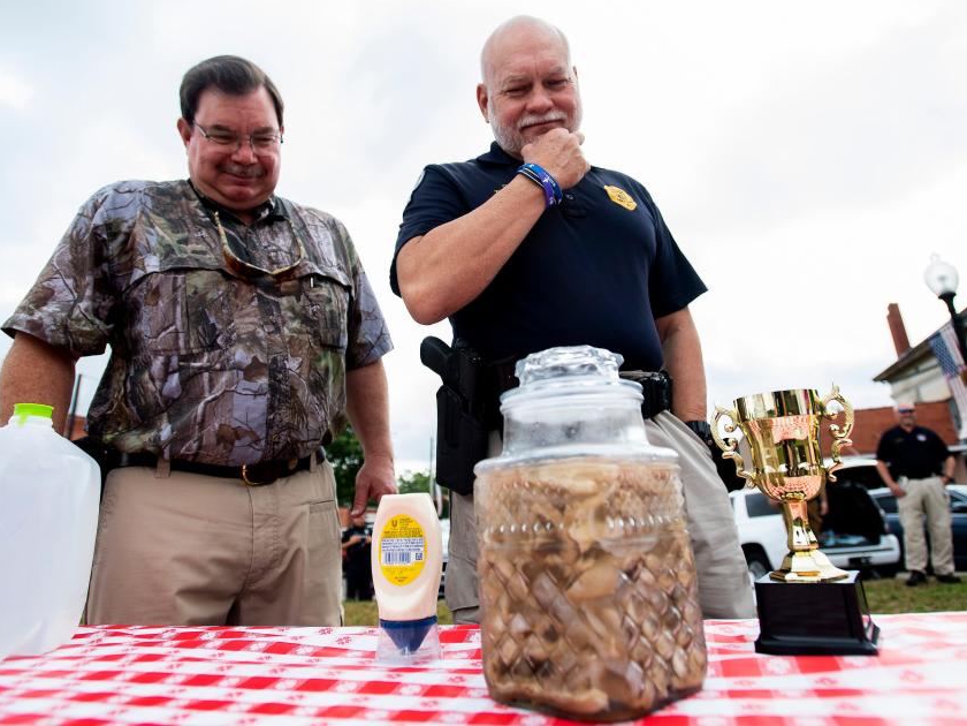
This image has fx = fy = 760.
Operator: Looking at the squeeze condiment bottle, how wide is it?
Robot: About 6.9 centimetres, judging by the image.
Operator: In the real world, how long is the gold trophy seen at x=791, y=482?
Robot: That's around 25.9 centimetres.
Operator: Which is nearer in depth, the squeeze condiment bottle or the beige trousers seen at x=700, y=526?
Robot: The squeeze condiment bottle is closer to the camera.
Operator: What's the real length of the squeeze condiment bottle, longest dimension?
Robot: Best guess, 17.2 centimetres.
Operator: In this image, which is closer: the jar lid or the gold trophy seen at x=791, y=482?
Robot: Should be the jar lid.
Operator: What's the end-to-end length of the jar lid?
Robot: My estimate is 11.6 centimetres.
